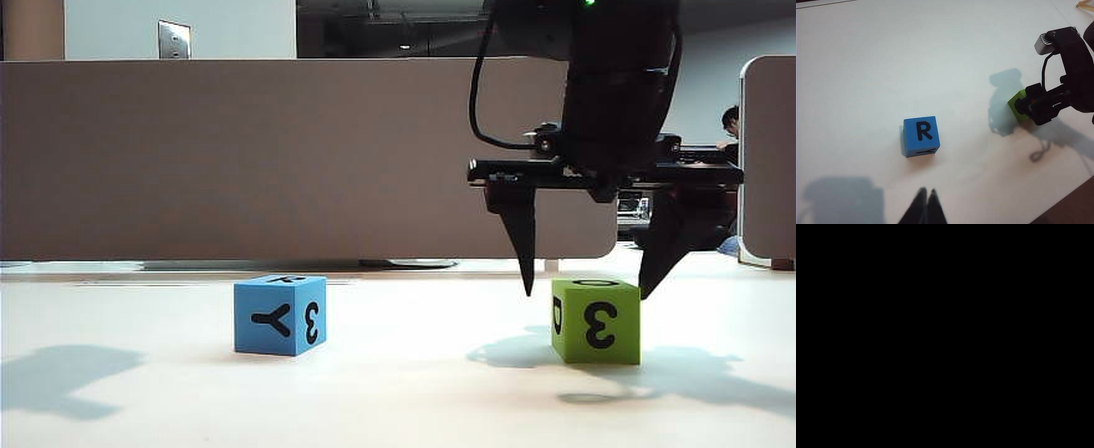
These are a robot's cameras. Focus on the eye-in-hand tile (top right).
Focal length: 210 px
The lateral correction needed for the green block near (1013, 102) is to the right.
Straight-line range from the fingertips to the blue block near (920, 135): 0.235 m.
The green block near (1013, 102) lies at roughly 0.429 m from the camera.
